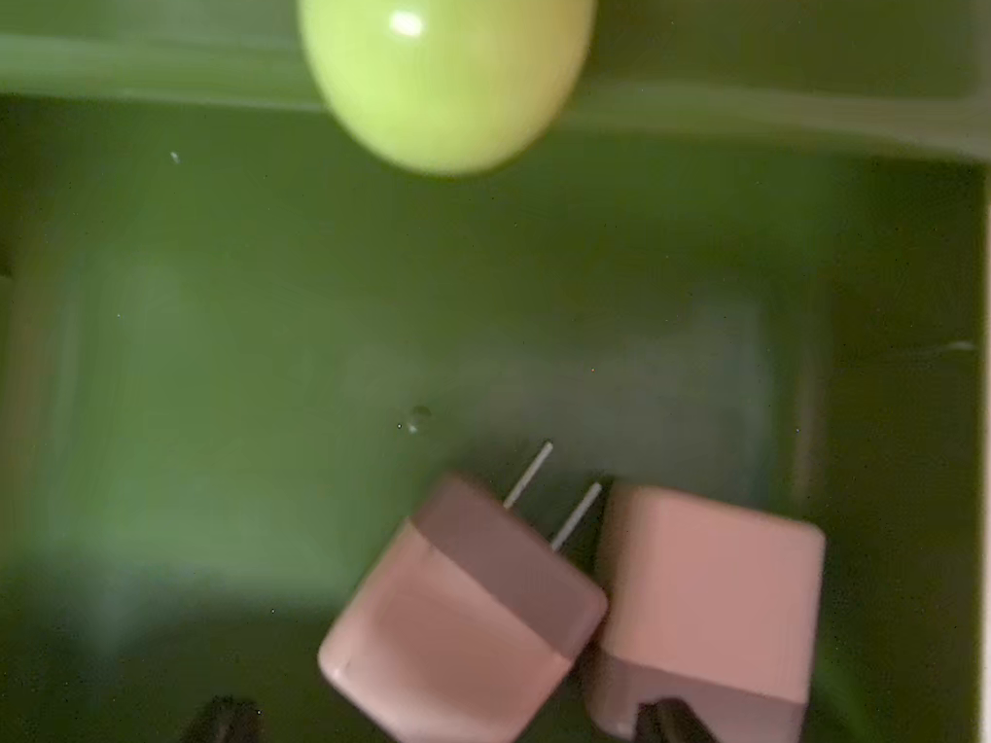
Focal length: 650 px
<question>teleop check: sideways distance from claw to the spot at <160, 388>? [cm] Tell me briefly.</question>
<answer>7.3cm left, more or less.</answer>
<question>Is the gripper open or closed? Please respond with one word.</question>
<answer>Open</answer>
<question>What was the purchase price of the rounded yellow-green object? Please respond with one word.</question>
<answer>Indeterminable</answer>
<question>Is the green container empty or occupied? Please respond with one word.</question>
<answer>Occupied</answer>
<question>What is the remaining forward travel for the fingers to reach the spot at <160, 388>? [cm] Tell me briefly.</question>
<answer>Approximately 7.2cm.</answer>
